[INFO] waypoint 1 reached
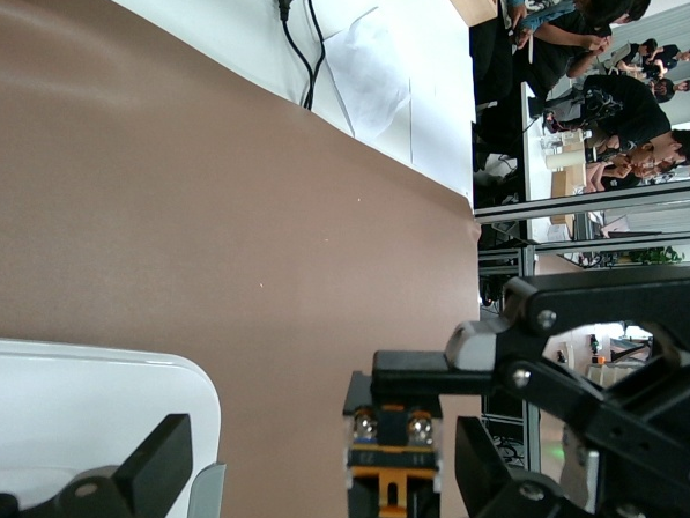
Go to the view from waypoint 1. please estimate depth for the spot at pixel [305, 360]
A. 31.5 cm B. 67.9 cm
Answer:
B.
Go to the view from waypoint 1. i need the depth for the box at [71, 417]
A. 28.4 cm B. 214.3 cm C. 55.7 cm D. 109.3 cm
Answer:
A.
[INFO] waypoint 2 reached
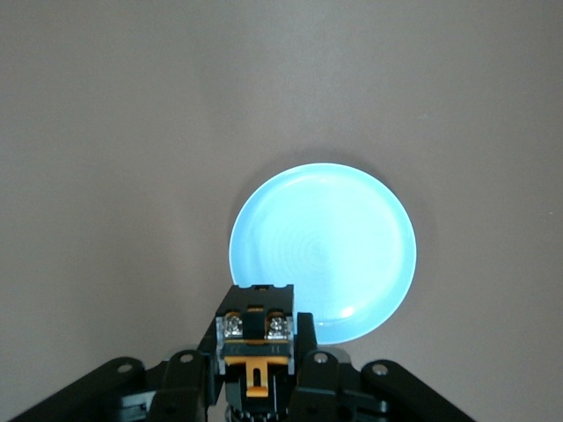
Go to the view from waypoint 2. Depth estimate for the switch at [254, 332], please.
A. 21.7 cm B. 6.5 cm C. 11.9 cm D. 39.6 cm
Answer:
C.
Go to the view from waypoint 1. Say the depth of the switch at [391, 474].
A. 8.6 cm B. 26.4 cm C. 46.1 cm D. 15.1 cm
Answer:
D.
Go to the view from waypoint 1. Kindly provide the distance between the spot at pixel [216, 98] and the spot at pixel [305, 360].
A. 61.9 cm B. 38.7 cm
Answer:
B.
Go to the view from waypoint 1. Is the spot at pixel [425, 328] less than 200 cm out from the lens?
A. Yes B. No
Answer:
A.
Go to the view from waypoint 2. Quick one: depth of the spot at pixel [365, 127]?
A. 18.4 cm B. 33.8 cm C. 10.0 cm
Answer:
B.
